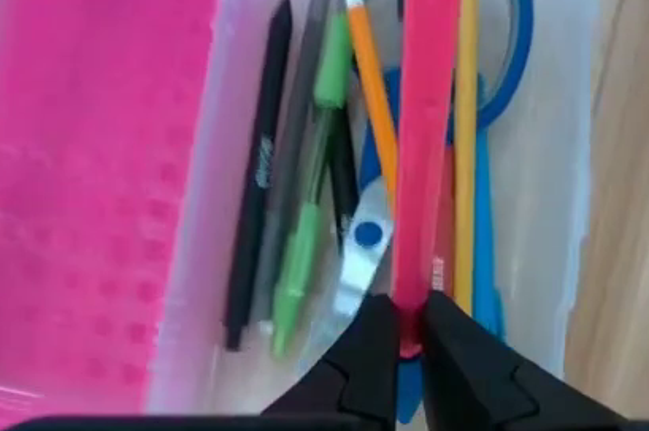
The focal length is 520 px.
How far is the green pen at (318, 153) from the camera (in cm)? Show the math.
Real size ~ 12.8 cm
Edges: (281, 356), (345, 15)
Size in pixels = sqrt((345 - 281)**2 + (356 - 15)**2) = 347 px
Depth = focal length * real size / size in pixels = 520 * 12.8 / 347 = 19.2 cm
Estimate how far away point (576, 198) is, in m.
0.198
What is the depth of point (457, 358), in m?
0.075
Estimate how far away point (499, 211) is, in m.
0.199
